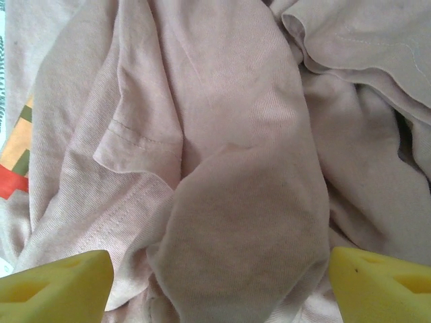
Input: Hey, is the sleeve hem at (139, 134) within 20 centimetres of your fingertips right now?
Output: Yes
